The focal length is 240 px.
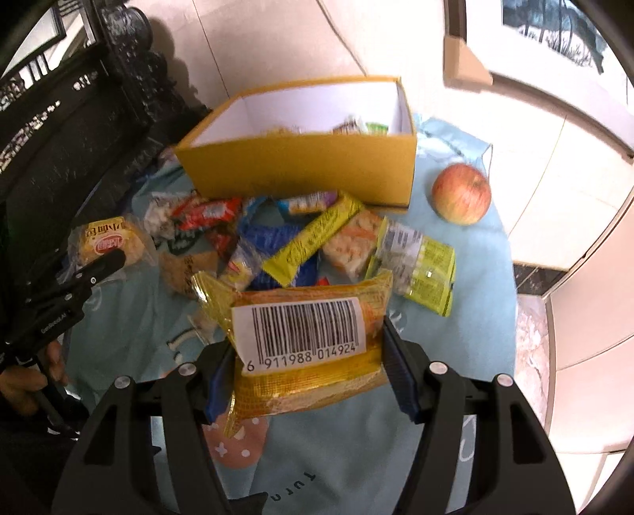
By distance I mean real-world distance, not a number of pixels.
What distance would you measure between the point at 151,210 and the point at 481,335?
1.601ft

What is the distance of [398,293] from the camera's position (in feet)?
0.783

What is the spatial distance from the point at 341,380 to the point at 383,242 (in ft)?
0.608

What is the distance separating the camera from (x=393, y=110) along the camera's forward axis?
36.9 centimetres

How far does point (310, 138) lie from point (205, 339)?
0.255 meters

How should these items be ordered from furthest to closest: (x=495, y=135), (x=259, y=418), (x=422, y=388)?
(x=495, y=135) > (x=259, y=418) > (x=422, y=388)

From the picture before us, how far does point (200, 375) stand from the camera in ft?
0.232

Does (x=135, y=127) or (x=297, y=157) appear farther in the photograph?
(x=135, y=127)

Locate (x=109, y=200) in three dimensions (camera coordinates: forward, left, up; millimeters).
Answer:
(370, 438, 126)

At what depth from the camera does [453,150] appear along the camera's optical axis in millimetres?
350

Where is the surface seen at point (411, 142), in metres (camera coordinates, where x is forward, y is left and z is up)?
(0.209, -0.097, 0.116)

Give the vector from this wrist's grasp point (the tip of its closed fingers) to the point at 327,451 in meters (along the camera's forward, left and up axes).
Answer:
(0.045, -0.011, -0.142)

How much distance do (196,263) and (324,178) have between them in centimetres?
19.0

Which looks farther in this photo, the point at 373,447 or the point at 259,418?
the point at 259,418

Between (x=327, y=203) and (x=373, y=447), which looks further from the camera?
(x=327, y=203)

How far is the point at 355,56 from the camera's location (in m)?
0.335

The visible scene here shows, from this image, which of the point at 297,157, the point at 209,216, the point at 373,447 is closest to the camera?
the point at 373,447

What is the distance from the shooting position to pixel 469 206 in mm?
234

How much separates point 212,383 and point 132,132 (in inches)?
25.06

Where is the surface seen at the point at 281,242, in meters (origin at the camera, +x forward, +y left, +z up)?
(0.273, 0.037, 0.019)

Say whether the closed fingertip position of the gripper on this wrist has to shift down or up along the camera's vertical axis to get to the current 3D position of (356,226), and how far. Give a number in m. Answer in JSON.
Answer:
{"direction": "up", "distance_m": 0.074}

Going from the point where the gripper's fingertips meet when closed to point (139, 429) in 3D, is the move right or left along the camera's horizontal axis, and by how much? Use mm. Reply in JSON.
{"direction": "left", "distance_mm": 55}

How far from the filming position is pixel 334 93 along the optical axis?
0.369 meters

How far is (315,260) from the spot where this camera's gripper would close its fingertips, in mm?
146

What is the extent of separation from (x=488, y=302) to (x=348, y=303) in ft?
0.701

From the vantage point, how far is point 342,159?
251mm

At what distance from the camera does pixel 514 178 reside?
44.0cm
